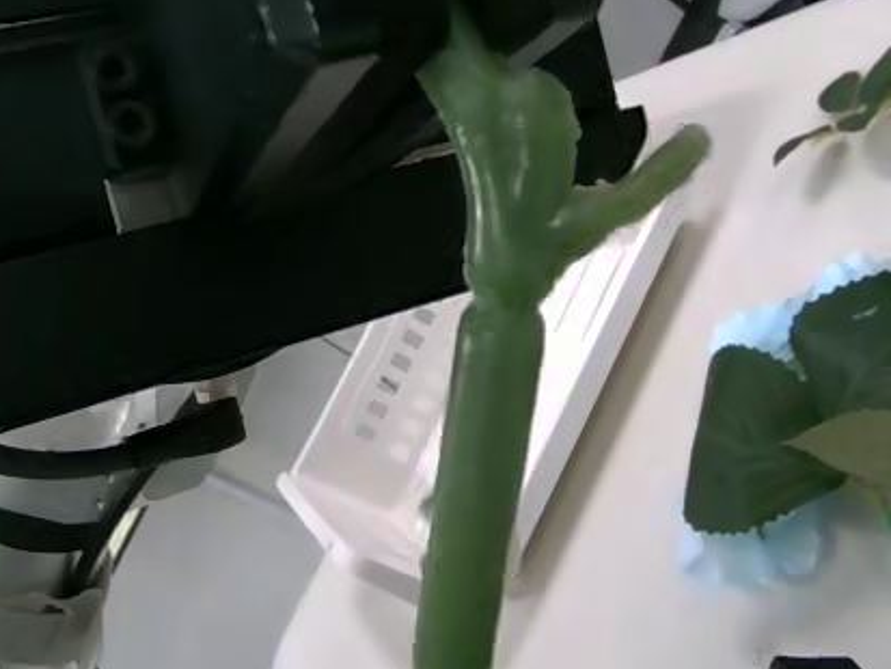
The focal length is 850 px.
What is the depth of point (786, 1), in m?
2.156
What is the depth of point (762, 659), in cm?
38.9
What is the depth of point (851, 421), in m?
0.320
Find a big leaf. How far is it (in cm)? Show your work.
Position in the image: (741, 462)
Edges: (710, 363), (772, 518)
Size in pixels = √((772 - 710)² + (518 - 363)²) = 167 px
Physical size ≈ 7.6 cm
Depth = focal length × physical size / size in pixels = 850 × 7.6 / 167 = 38.7 cm
